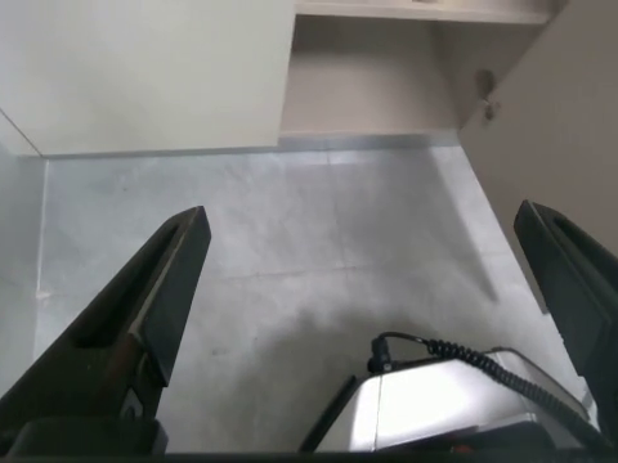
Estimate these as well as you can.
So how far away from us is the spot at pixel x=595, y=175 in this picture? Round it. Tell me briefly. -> The spot at pixel x=595, y=175 sits about 22 inches away.
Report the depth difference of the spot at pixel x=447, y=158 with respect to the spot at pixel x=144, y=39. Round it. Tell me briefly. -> 17 inches more distance.
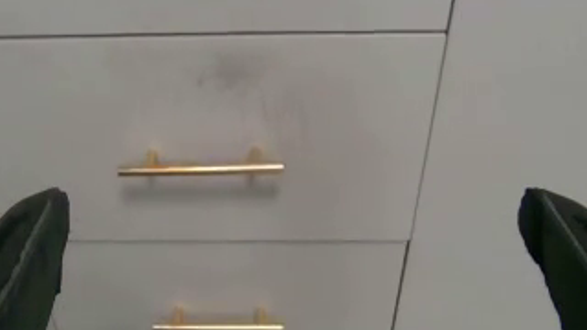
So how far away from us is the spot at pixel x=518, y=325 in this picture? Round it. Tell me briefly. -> The spot at pixel x=518, y=325 sits about 30 inches away.
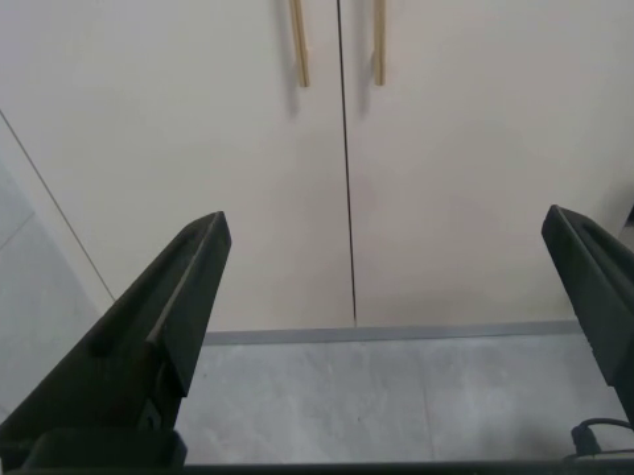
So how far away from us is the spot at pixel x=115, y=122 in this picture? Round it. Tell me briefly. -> The spot at pixel x=115, y=122 sits about 21 inches away.
